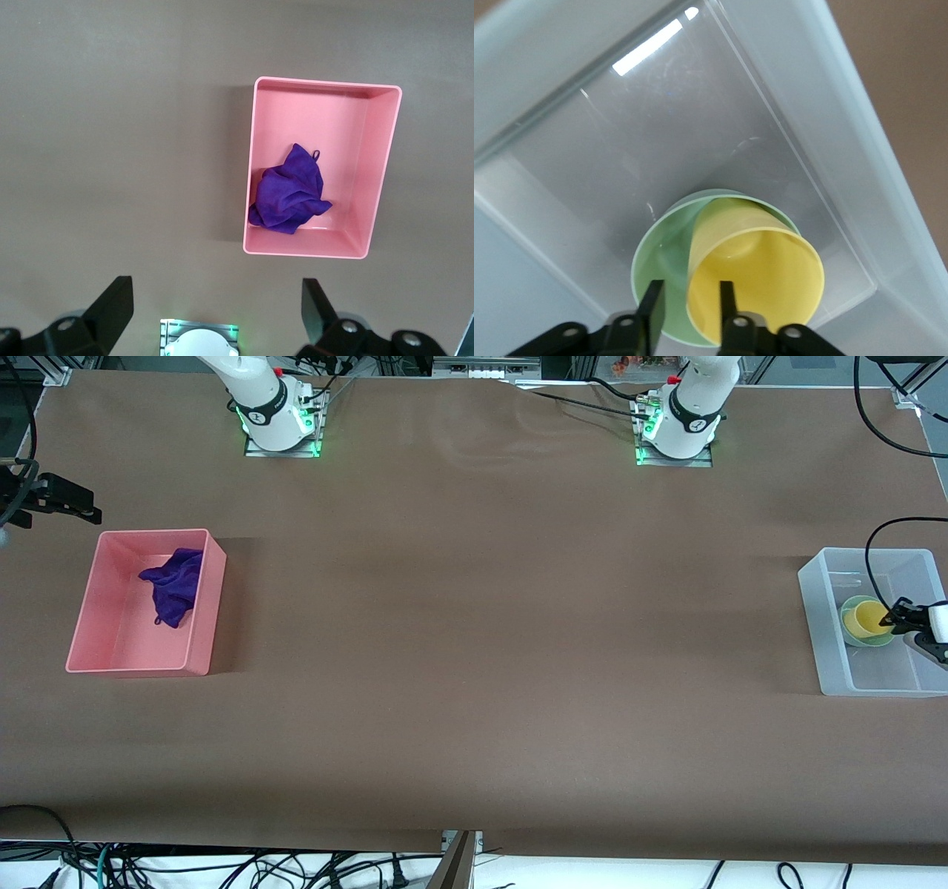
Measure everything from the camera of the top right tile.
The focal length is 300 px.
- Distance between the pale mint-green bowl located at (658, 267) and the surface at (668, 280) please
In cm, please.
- The distance is about 1.3 centimeters.
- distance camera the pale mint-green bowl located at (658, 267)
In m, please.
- It's about 0.235 meters away.
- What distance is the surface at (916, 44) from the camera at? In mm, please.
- The camera is 214 millimeters from the surface at (916, 44).
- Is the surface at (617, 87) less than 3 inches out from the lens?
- No.
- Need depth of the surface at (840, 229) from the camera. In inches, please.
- The depth is 10.1 inches.
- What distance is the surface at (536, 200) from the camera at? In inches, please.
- I'd estimate 8.8 inches.
